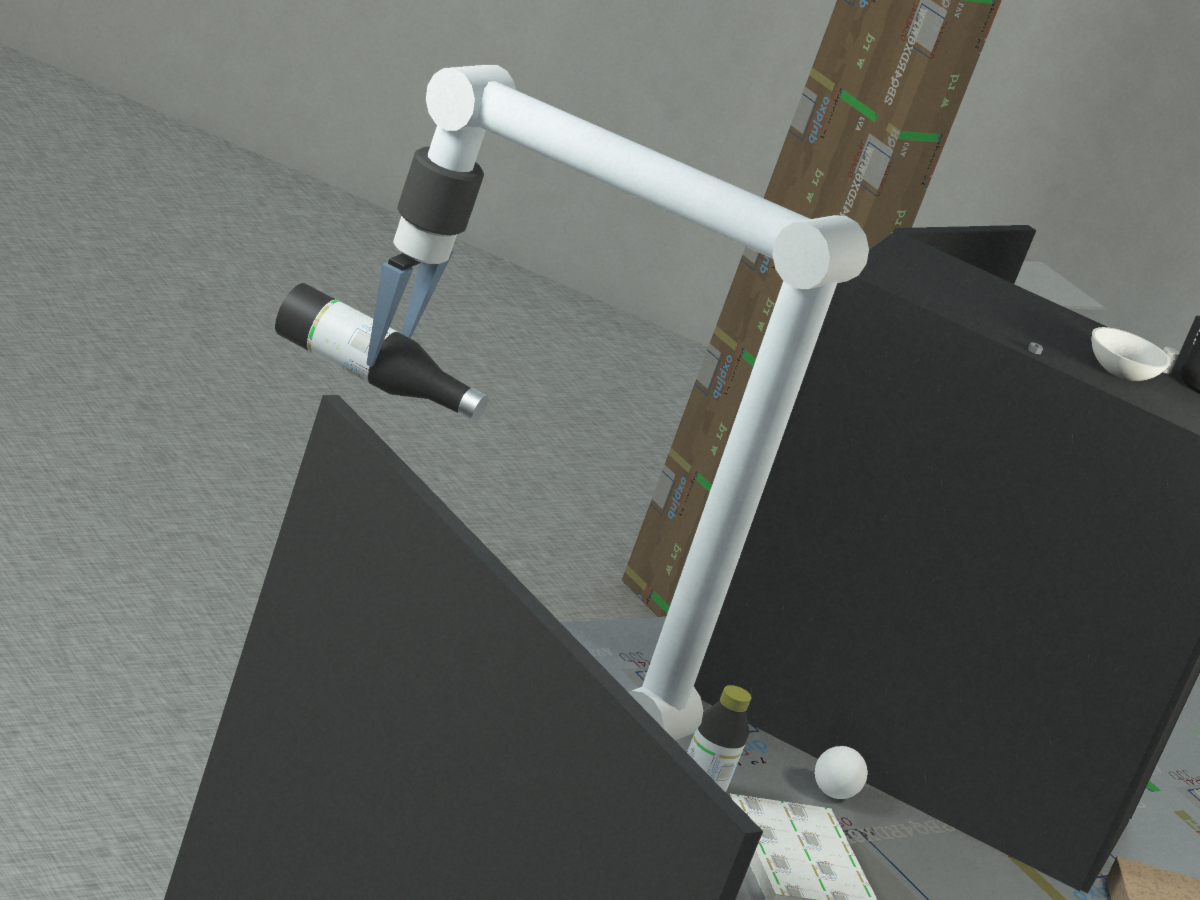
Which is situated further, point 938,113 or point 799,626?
point 938,113

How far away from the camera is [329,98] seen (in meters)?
6.39

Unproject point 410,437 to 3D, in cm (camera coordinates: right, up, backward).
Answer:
(-34.5, 2.3, -546.3)

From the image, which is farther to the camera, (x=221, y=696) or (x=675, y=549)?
(x=675, y=549)

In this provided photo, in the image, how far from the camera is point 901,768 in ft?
10.74

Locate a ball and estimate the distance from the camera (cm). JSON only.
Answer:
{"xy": [841, 772], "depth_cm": 321.0}

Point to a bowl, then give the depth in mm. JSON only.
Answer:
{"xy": [1128, 354], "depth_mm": 3159}

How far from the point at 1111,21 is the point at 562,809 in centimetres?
349.4

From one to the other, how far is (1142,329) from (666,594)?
4.694 feet

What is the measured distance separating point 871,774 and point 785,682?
0.14 m

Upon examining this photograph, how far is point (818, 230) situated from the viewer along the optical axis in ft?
8.79

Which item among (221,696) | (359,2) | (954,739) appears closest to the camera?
(954,739)

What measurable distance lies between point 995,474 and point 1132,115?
9.595 feet

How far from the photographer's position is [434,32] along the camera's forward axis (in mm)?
6277

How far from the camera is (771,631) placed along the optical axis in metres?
3.29

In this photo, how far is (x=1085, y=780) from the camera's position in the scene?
319.5 centimetres

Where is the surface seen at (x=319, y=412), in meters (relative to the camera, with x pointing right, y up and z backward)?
(-0.285, 0.038, -3.044)

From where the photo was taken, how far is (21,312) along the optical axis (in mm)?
5406

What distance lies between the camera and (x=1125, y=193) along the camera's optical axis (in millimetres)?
5963
